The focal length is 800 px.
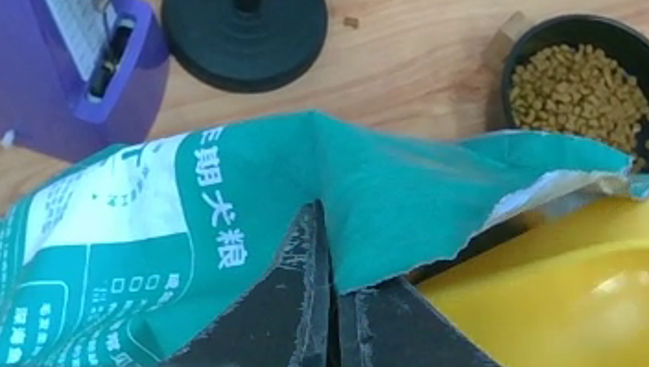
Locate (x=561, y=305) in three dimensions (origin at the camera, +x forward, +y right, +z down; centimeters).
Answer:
(15.9, 4.7, 2.4)

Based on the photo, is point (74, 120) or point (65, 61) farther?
point (74, 120)

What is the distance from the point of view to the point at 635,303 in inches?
6.14

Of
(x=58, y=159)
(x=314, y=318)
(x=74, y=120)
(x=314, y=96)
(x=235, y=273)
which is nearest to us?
(x=314, y=318)

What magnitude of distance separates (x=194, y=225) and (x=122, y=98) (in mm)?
279

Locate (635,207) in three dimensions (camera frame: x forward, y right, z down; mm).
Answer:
(157, 62, 5)

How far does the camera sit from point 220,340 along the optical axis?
3.47 inches

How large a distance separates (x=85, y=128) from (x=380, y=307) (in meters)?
0.369

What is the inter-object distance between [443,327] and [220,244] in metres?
0.091

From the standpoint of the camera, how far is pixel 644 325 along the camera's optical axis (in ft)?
0.513

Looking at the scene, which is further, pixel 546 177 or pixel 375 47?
pixel 375 47

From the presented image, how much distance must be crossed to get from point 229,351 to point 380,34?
1.568 feet

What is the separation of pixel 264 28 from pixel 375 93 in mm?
85

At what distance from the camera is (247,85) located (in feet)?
1.669

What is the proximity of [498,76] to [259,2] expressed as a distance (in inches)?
6.25

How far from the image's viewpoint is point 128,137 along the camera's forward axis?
1.543 ft

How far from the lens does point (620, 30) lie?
0.512 metres

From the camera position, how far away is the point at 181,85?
511mm

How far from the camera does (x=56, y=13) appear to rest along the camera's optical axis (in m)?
0.372

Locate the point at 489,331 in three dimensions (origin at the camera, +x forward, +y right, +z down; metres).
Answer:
(0.162, 0.033, 0.029)

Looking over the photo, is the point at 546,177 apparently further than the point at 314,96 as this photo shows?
No

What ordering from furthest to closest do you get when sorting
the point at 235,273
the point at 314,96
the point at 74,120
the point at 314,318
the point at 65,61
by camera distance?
the point at 314,96 → the point at 74,120 → the point at 65,61 → the point at 235,273 → the point at 314,318

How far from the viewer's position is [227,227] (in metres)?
0.175
